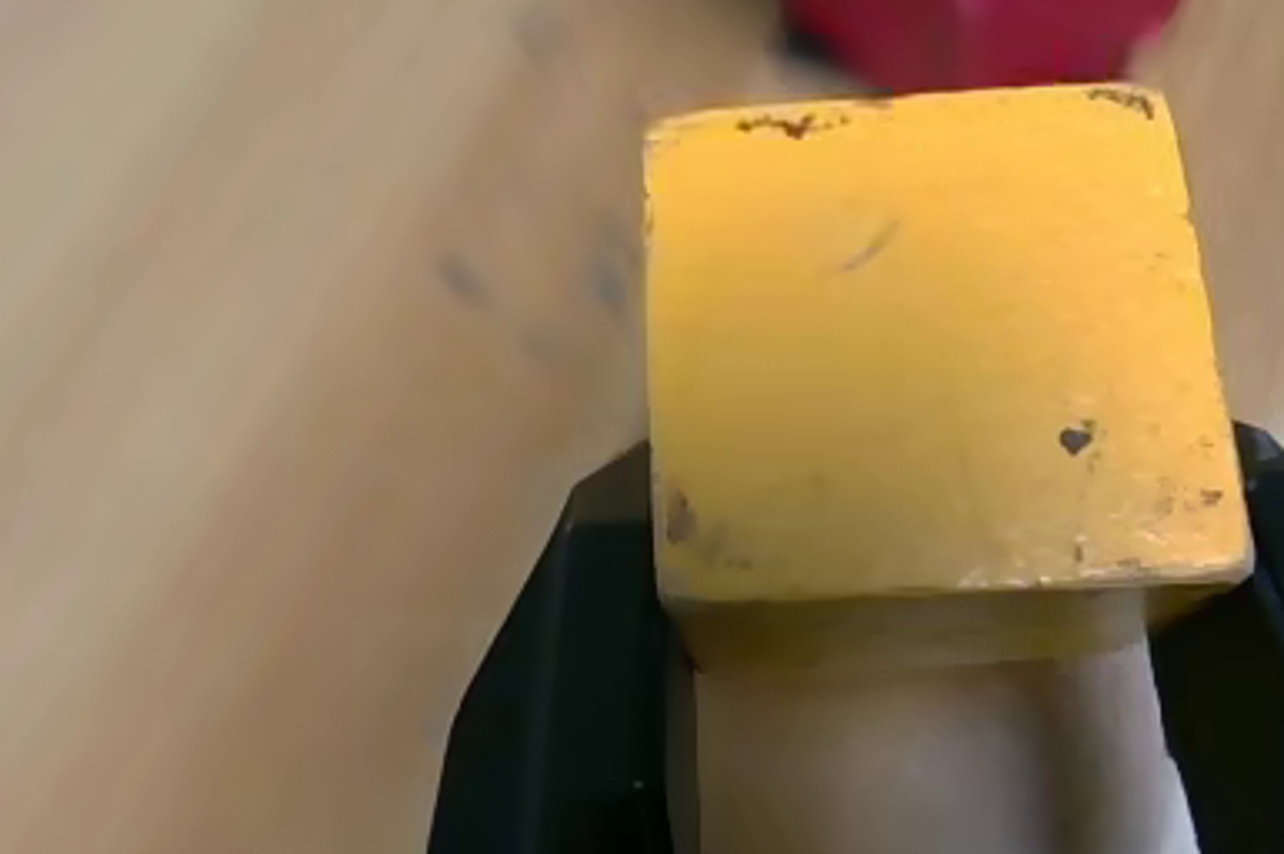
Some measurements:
**Can I get the width of the yellow block at (928, 351)?**
0.042 metres wide.

**Let me know the depth of the yellow block at (928, 351).**
It's 0.097 metres away.

